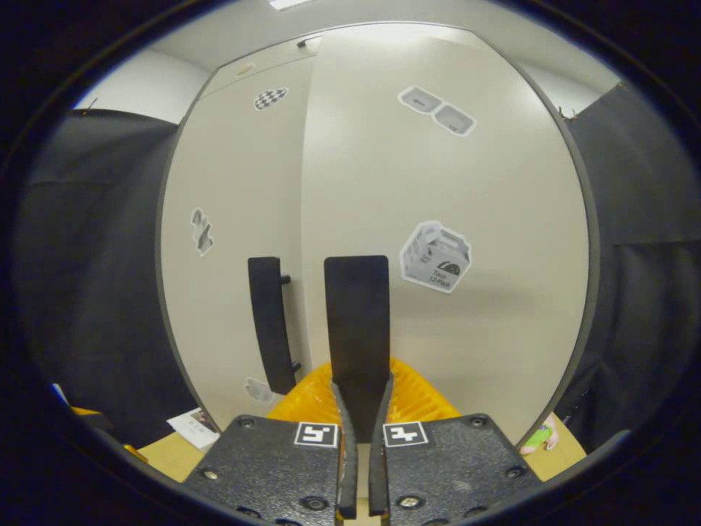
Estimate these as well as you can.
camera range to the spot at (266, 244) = 16.9 cm
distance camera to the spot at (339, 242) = 14.5 cm
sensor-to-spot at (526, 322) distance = 12.1 cm
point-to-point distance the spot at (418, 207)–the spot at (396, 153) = 4.5 cm
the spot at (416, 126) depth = 13.2 cm
